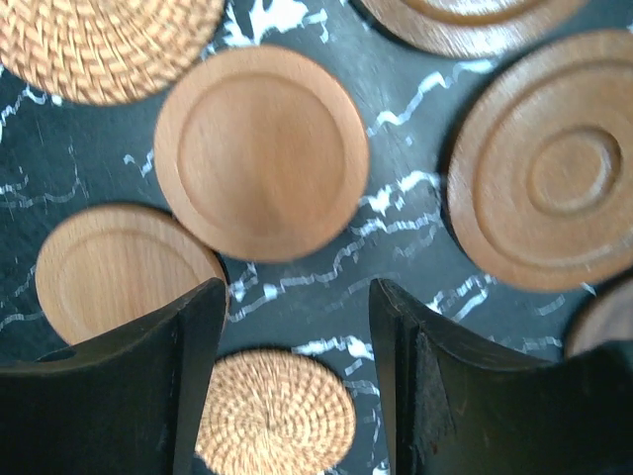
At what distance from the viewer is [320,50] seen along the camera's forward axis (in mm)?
152

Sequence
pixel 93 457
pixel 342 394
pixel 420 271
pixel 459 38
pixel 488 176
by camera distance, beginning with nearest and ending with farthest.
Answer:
pixel 93 457 → pixel 459 38 → pixel 488 176 → pixel 420 271 → pixel 342 394

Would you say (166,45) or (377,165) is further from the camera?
(377,165)

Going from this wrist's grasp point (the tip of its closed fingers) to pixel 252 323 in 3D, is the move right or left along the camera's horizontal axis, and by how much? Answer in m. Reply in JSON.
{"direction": "left", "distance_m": 0.025}

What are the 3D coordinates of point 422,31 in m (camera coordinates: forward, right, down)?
(0.140, 0.038, -0.076)

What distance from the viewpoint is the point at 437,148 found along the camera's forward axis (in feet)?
0.549

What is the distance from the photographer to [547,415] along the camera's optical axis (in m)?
0.045

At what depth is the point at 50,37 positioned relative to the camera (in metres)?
0.145

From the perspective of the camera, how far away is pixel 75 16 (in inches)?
5.61

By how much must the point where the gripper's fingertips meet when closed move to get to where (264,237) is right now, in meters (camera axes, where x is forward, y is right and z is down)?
(0.027, -0.016, -0.019)

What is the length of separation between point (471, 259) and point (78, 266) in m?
0.183

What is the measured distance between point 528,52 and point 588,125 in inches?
1.52

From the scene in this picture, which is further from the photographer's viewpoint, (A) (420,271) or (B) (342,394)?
(B) (342,394)

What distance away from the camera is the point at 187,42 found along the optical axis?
14.6cm

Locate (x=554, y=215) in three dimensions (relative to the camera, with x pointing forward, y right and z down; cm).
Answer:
(17.2, 10.6, -1.2)

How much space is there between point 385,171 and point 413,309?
0.081 m

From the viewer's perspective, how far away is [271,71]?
0.150m

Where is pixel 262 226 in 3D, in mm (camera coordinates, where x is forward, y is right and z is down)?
(174, -24, -7)

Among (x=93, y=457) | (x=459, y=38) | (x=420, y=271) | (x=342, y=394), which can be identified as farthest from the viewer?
(x=342, y=394)

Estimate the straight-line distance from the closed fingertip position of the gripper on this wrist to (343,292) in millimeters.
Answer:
49

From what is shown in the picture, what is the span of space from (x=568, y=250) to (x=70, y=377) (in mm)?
194

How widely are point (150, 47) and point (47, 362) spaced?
0.126m

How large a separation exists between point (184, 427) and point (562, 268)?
171mm

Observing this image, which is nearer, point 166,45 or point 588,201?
point 166,45

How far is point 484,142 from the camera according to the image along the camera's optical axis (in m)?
0.157

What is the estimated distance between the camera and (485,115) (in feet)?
0.502

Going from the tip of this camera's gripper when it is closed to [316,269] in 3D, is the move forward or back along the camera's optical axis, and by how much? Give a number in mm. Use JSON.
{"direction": "forward", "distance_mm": 39}
